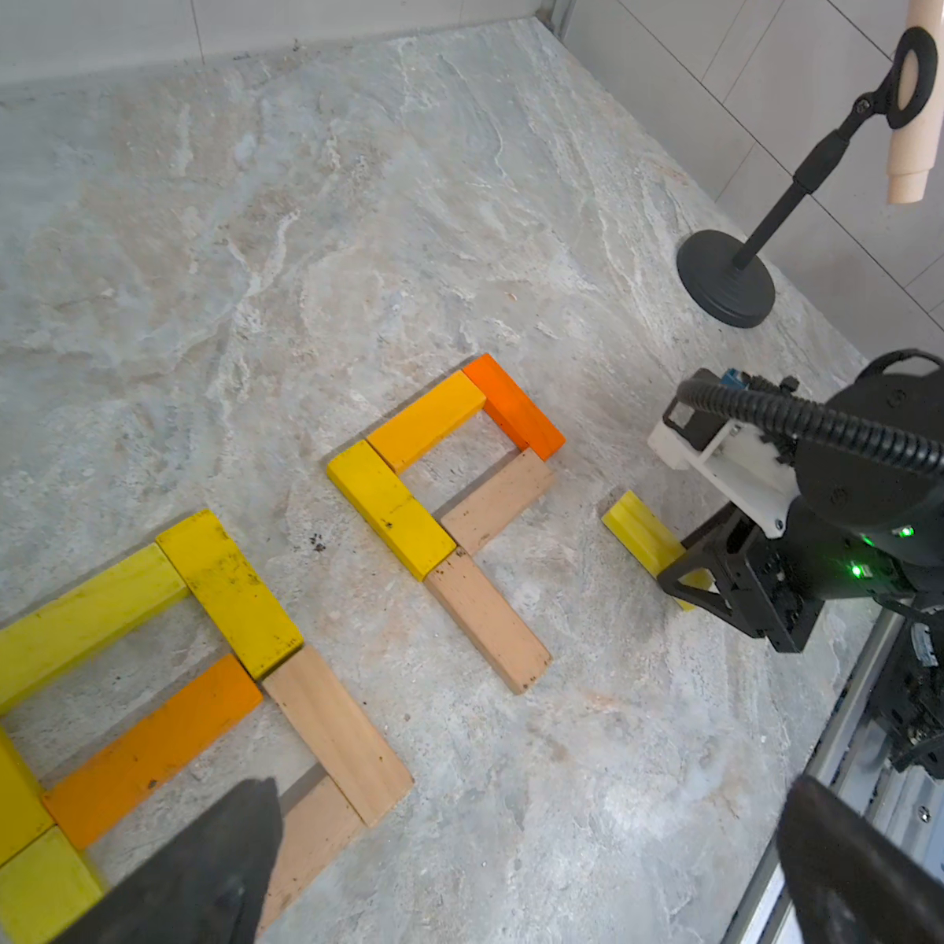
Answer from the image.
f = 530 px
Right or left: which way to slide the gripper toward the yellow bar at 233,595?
left

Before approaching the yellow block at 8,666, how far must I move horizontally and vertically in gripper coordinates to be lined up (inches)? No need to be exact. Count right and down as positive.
(-9, 3)

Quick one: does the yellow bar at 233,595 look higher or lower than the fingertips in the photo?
higher

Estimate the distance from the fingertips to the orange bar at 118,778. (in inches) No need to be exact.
9

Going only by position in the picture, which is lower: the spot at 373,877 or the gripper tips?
the spot at 373,877

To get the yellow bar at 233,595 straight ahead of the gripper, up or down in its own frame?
down

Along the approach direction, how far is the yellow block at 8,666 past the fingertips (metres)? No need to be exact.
0.12

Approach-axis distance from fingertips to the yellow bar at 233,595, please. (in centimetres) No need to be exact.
16

